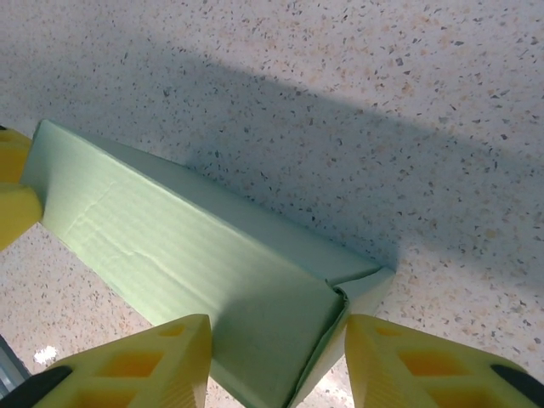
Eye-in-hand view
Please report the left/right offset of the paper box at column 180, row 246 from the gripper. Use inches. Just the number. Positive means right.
-1.2
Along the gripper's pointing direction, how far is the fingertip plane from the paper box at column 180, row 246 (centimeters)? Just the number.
2.1
